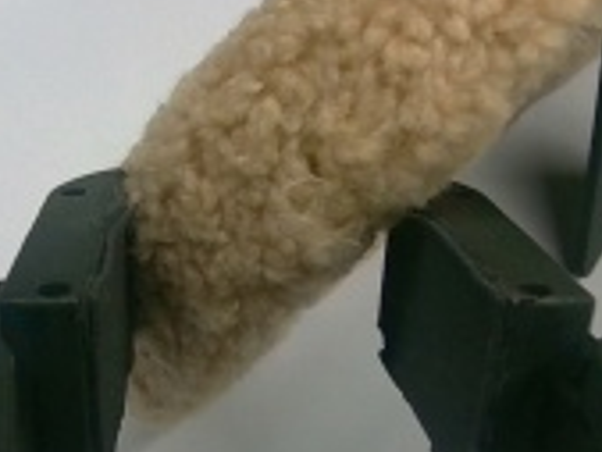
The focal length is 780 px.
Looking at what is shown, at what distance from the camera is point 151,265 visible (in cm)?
10.4

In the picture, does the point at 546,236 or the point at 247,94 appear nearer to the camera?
the point at 247,94

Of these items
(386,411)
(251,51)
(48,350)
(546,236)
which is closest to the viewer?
(48,350)

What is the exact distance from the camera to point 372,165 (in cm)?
9.4

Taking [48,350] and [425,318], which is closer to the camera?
[48,350]

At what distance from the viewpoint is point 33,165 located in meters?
0.207

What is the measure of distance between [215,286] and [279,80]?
28 millimetres

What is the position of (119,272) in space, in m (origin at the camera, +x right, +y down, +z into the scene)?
(-0.023, 0.006, 0.094)

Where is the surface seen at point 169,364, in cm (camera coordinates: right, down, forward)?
(-2.0, 2.1, 11.3)

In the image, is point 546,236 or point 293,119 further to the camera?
point 546,236

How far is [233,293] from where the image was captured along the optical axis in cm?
10.1

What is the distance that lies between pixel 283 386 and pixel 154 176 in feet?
0.297

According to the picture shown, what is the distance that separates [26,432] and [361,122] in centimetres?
5.1

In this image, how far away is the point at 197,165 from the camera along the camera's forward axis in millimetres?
99

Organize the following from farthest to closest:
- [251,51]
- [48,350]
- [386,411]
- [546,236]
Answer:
[546,236] → [386,411] → [251,51] → [48,350]

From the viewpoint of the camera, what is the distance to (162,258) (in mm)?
103

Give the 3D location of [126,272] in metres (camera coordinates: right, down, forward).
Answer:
(-0.023, 0.006, 0.101)

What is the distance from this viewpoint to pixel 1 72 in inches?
8.92

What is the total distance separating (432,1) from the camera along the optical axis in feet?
0.302

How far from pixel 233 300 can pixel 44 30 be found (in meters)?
0.173

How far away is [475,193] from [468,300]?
23 mm

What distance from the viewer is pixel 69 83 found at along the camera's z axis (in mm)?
228
